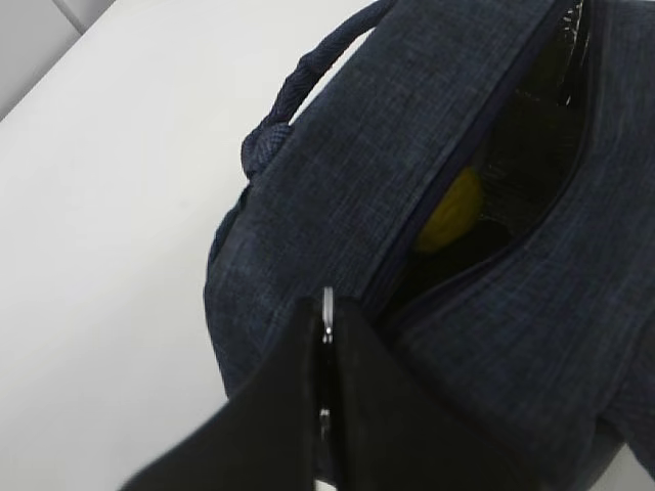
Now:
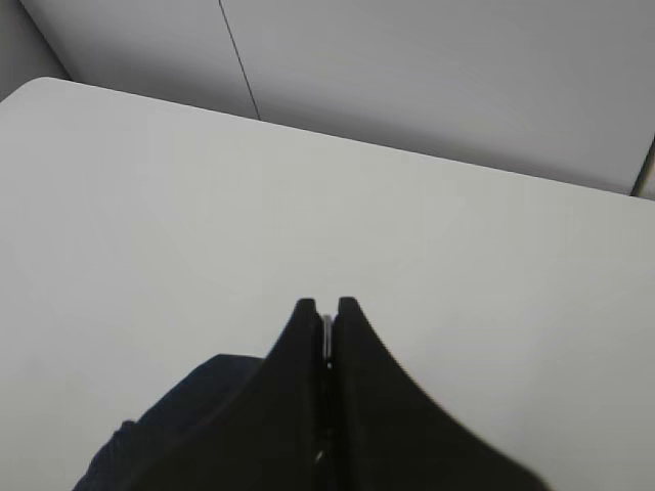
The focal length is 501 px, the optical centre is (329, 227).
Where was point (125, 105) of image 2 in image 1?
out of view
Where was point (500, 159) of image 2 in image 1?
out of view
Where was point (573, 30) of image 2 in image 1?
out of view
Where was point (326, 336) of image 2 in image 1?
on the gripper
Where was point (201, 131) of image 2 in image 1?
out of view
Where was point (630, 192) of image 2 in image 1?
out of view
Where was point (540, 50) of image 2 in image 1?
out of view
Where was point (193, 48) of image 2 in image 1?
out of view
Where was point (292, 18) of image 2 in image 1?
out of view
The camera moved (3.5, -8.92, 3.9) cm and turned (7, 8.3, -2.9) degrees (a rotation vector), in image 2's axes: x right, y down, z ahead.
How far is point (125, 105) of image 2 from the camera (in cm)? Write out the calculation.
In image 1: out of view, so can't triangulate
Estimated depth: about 63.4 cm
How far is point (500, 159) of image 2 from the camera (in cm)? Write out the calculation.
In image 1: out of view, so can't triangulate
Estimated depth: about 47.9 cm
